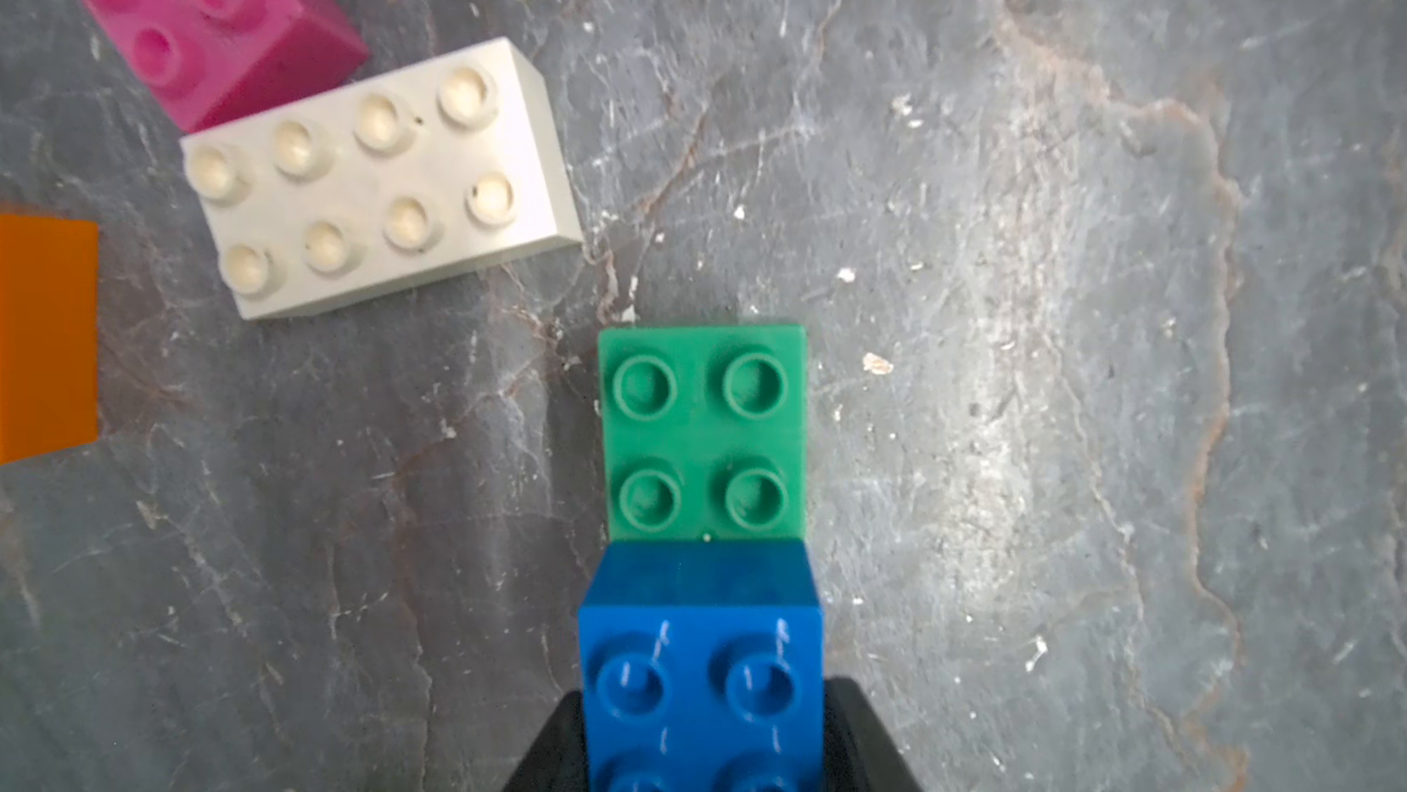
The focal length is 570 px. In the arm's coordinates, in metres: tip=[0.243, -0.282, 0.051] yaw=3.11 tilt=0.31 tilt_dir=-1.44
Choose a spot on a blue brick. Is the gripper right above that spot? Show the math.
Blue brick: at (703, 619)
Where the gripper would land: (703, 727)
Error right in the picture ~ 0.000 m
Error up in the picture ~ 0.027 m
Picture right, in the arm's axes = (cos(yaw), sin(yaw)) = (cos(3.11), sin(3.11)) = (-1.000, 0.032)
Picture up, in the arm's axes = (-sin(yaw), cos(yaw)) = (-0.032, -1.000)
Move = error right * picture right + error up * picture up = 0.000 * (-1.000, 0.032) + 0.027 * (-0.032, -1.000) = (-0.001, -0.027) m
New position = tip + move = (0.243, -0.282) + (-0.001, -0.027) = (0.242, -0.309) m
Distance to move = sqrt((-0.001)**2 + (-0.027)**2) = 0.027 m
Lined up (within 0.02 m)? 0.027 >= 0.02, so no
